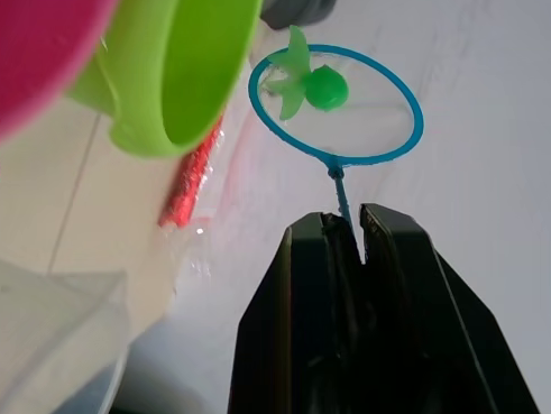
Comparing the surface at (264, 304) with the green fish near (313, 86), the object at greater depth is the green fish near (313, 86).
Of the pair the surface at (519, 376) and the surface at (213, 61), the one farther out is the surface at (213, 61).
From where the picture was taken, the surface at (450, 296) is about 6.5 cm away.
Looking through the camera, the surface at (246, 365) is about 6.0 cm away.
